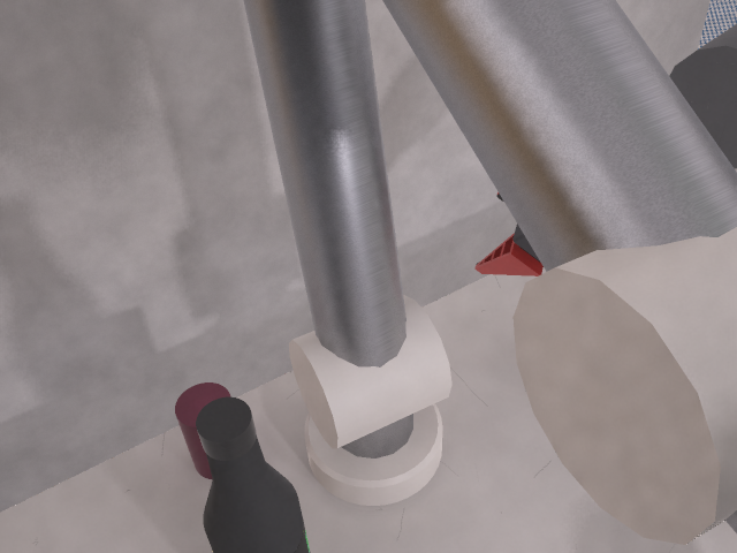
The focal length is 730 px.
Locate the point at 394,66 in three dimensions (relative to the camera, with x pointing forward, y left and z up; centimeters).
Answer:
(77.8, -2.8, 22.5)

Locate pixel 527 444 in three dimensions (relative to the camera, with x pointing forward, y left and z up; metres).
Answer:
(0.642, -0.141, -0.148)

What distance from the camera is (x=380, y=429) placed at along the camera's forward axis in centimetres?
57.4

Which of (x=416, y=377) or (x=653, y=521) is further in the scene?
(x=416, y=377)

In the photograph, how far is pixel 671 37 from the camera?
100.5cm

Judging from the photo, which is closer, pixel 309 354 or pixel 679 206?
pixel 679 206

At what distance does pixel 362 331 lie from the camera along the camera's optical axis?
0.52 metres

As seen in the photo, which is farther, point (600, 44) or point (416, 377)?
point (416, 377)

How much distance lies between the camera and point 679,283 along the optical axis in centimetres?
20.2

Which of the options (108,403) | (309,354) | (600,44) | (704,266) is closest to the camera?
(704,266)

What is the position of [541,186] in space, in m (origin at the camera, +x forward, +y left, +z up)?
(0.239, -0.057, 0.030)

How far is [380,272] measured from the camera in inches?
19.58

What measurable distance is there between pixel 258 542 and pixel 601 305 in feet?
0.97

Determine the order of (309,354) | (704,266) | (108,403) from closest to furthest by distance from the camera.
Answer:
1. (704,266)
2. (309,354)
3. (108,403)

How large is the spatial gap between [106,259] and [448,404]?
1.192 feet

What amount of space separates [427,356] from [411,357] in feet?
0.04

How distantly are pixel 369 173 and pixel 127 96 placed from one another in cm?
29.5

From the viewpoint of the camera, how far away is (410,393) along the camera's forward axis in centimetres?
54.6

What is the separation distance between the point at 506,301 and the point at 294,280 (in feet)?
0.84

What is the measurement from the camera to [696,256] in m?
0.21

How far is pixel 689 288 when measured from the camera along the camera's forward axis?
0.20 metres

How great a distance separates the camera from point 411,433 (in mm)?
615
